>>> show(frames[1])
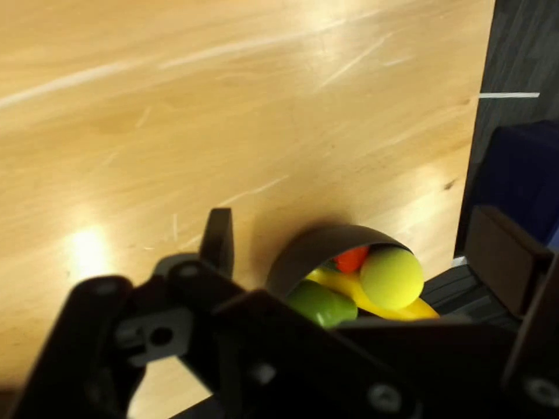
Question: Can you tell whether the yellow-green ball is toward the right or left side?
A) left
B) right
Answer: B

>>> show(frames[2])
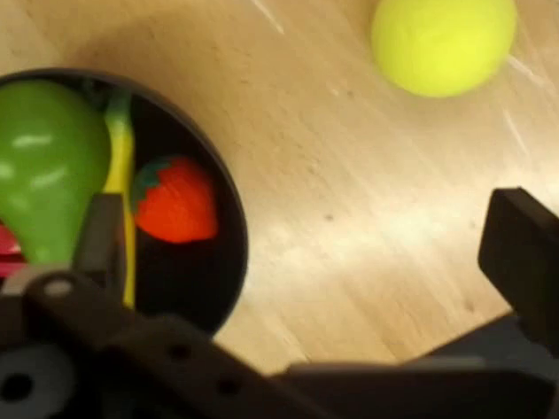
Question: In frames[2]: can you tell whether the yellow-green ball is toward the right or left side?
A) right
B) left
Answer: A

